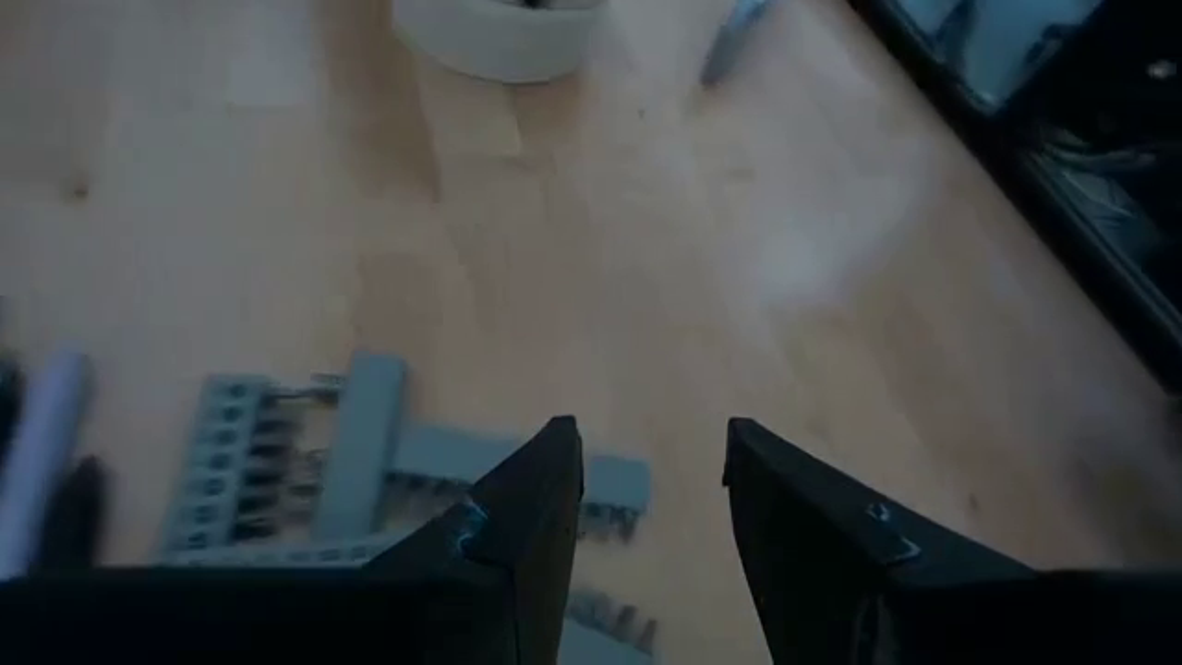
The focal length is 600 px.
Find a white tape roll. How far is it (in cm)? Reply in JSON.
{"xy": [506, 43], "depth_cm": 29.4}
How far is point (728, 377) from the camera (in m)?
0.244
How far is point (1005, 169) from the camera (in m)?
0.375
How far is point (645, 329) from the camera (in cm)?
24.8
